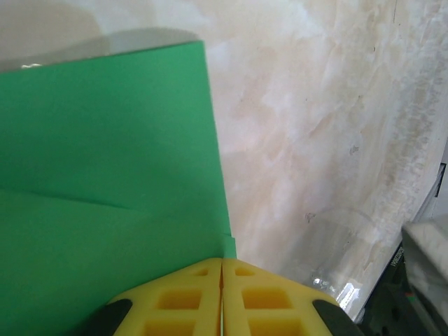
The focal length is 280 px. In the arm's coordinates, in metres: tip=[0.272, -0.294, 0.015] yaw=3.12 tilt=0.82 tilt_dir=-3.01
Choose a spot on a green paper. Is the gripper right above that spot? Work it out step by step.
Green paper: pixel (105, 175)
Going straight down, the gripper lands at: (218, 268)
Gap right in the picture ≈ -0.033 m
Gap up in the picture ≈ 0.043 m
Picture right, in the arm's axes = (cos(yaw), sin(yaw)) = (cos(3.12), sin(3.12)) = (-1.000, 0.022)
Picture up, in the arm's axes = (-sin(yaw), cos(yaw)) = (-0.022, -1.000)
Move = gap right × picture right + gap up × picture up = -0.033 × (-1.000, 0.022) + 0.043 × (-0.022, -1.000) = (0.032, -0.044) m
Goal = tip + move = (0.272, -0.294) + (0.032, -0.044) = (0.304, -0.338) m
Length of the move = √(0.032² + (-0.044)²) = 0.054 m
Lined up (within 0.02 m)? 0.054 ≥ 0.02, so no
